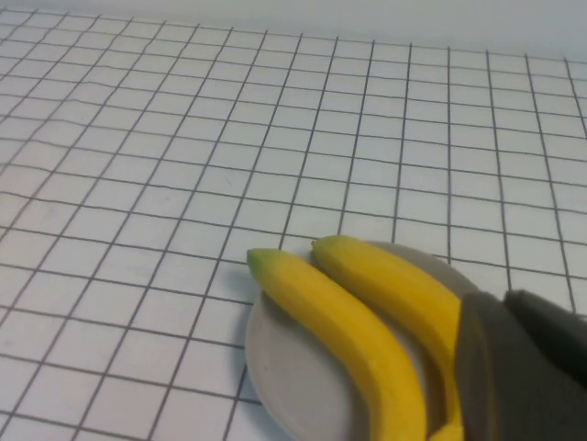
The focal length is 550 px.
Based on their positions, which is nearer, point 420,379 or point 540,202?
point 420,379

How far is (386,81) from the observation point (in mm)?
660

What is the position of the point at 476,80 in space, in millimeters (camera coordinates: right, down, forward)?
(218, -179, 661)

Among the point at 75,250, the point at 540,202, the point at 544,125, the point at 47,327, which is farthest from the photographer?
the point at 544,125

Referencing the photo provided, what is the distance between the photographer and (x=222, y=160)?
1.834ft

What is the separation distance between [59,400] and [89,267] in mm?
117

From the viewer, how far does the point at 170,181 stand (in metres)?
0.536

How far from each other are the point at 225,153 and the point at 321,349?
24.5cm

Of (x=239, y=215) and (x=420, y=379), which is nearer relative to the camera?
(x=420, y=379)

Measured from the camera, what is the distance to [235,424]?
0.373 m

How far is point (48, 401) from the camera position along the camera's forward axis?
15.03 inches

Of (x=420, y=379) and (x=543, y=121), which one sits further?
(x=543, y=121)

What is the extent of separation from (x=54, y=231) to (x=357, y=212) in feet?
0.883

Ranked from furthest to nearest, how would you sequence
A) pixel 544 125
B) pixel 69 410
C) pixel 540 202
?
pixel 544 125 > pixel 540 202 > pixel 69 410

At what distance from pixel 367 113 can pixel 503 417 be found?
56.7 cm

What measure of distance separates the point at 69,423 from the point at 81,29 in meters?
0.549

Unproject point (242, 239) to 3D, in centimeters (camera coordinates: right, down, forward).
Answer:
(-4.3, 0.6, 48.7)

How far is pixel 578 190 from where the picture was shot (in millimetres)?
533

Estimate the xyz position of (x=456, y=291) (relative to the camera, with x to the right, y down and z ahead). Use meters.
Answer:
(0.128, 0.046, 0.436)

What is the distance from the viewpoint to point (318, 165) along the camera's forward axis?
55.5 centimetres

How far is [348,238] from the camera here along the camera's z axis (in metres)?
0.442

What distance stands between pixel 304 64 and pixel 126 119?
8.89 inches

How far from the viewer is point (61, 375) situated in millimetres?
395
